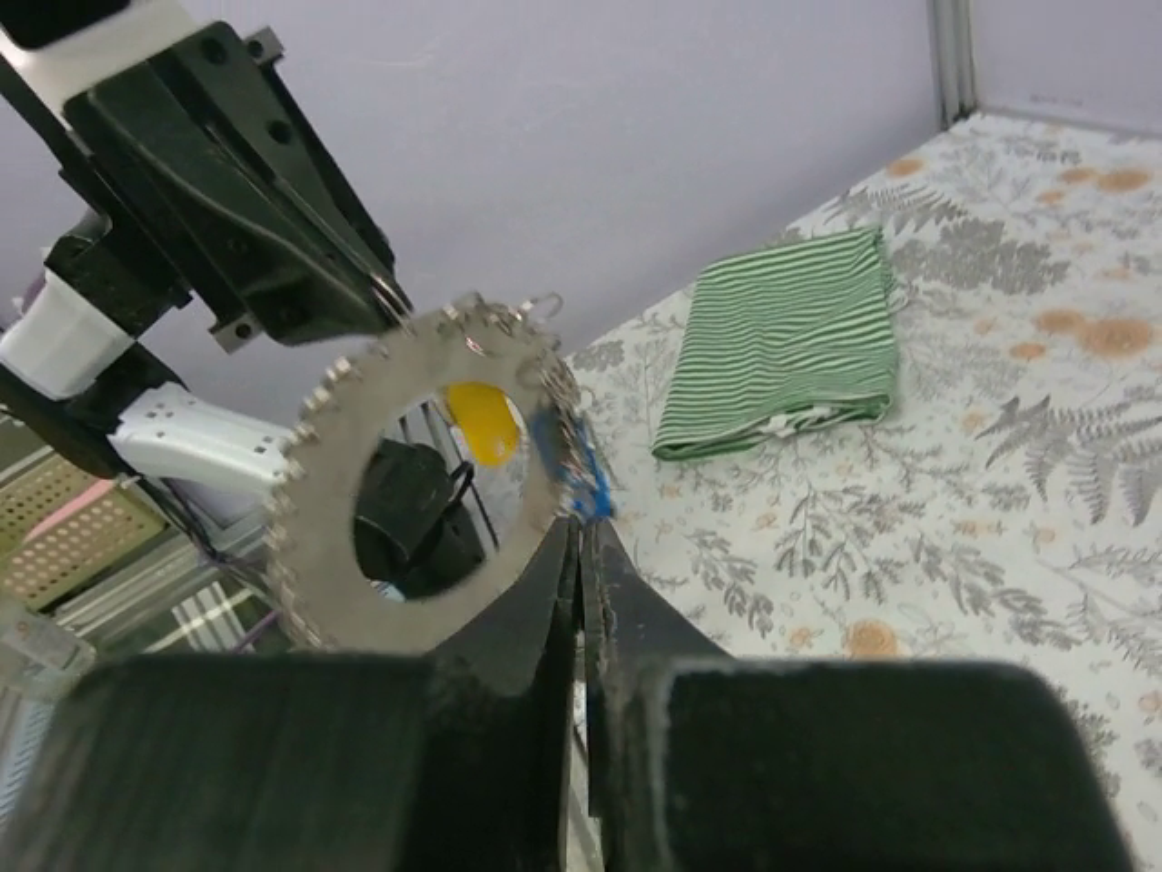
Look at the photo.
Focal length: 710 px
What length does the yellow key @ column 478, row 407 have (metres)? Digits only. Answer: 0.031
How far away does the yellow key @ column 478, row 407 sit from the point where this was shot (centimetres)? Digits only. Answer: 25.0
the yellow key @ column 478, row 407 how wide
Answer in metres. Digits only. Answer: 0.018
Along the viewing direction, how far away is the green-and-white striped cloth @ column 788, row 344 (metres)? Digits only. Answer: 0.627
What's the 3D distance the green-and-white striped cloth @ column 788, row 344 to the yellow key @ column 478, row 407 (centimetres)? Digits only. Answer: 44.1
